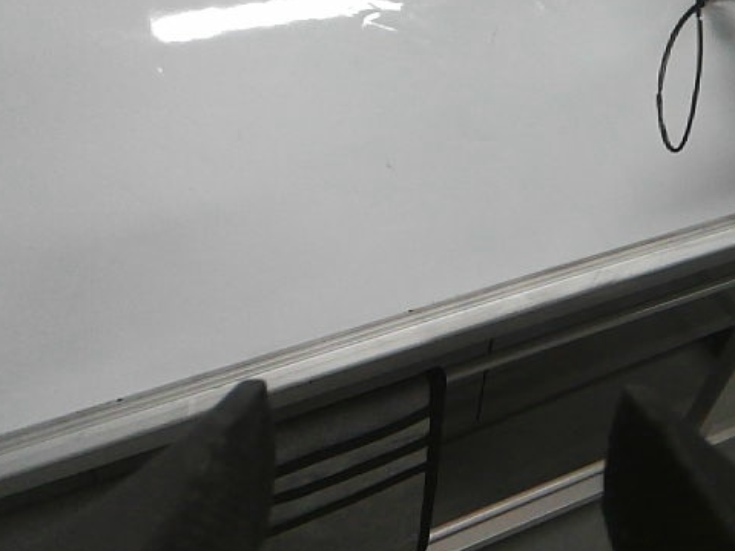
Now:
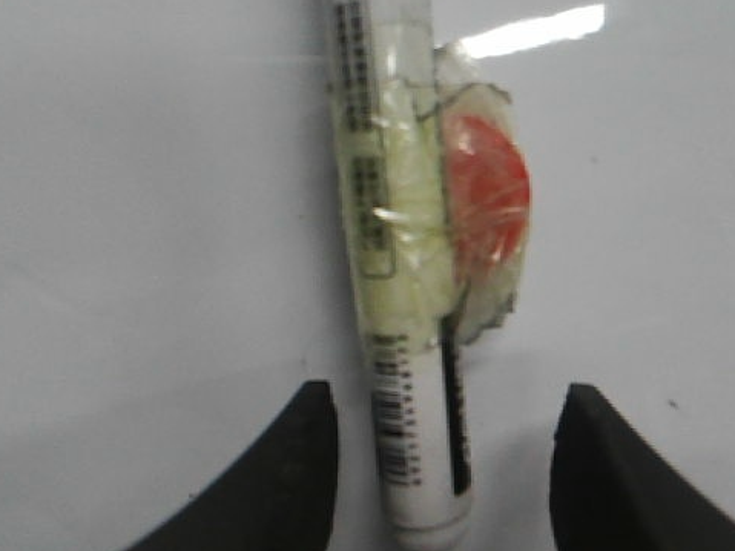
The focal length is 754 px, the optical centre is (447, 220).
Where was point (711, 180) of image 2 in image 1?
[404, 73]
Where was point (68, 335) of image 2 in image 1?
[146, 114]
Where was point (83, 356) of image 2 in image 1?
[152, 123]
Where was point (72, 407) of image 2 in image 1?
[146, 144]
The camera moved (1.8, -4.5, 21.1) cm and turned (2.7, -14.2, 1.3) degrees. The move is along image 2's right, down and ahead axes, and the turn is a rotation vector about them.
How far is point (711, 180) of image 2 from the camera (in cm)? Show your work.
In image 1: (404, 73)
Lens distortion: small
Without the rotation = (404, 73) rotated by (-2.7, 14.2, -1.3) degrees = (589, 107)
Parallax in x = 589 - 711 = -122 px
Pixels from centre = 589 - 447 = 142 px
Depth = (focal length * move right - pixels from centre * move ahead) / parallax = (754 * 1.8 - 142 * 21.1) / (-122) = (1357.2 - 2996.2) / (-122) = -1639 / (-122) = 13.4 cm
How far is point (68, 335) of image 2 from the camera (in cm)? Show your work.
In image 1: (146, 114)
Lens distortion: small
Without the rotation = (146, 114) rotated by (-2.7, 14.2, -1.3) degrees = (346, 160)
Parallax in x = 346 - 68 = 278 px
Pixels from centre = 346 - 447 = -101 px
Depth = (focal length * move right - pixels from centre * move ahead) / parallax = (754 * 1.8 - (-101) * 21.1) / 278 = (1357.2 - (-2131.1)) / 278 = 3488.3 / 278 = 12.5 cm
